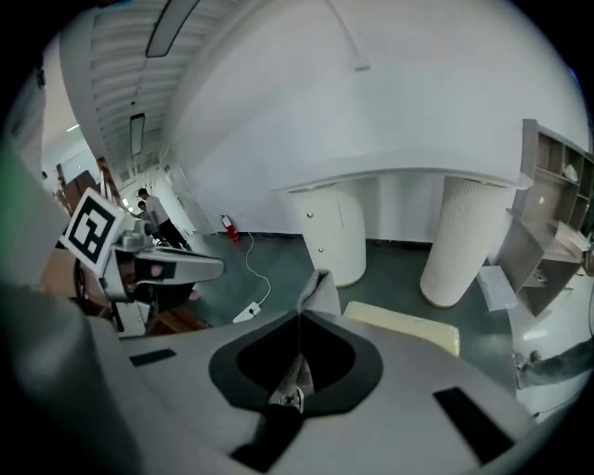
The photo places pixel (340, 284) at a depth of 92 cm.
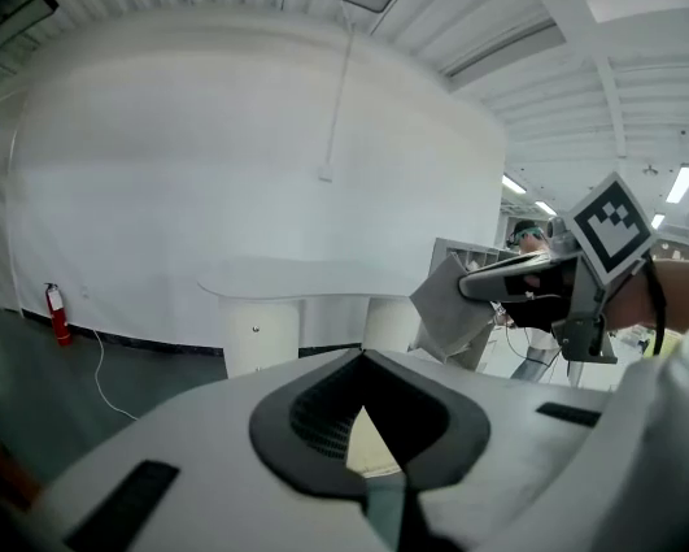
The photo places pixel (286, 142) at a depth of 103 cm.
